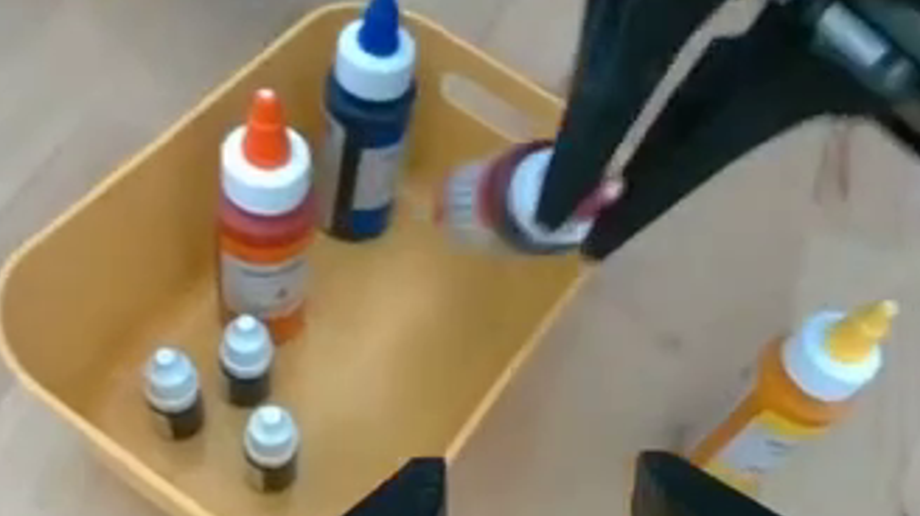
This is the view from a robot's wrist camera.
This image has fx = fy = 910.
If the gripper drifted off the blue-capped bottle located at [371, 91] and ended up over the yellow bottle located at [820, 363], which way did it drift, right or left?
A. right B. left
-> A
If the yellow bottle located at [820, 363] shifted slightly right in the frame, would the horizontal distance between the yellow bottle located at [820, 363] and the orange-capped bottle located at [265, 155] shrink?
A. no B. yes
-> A
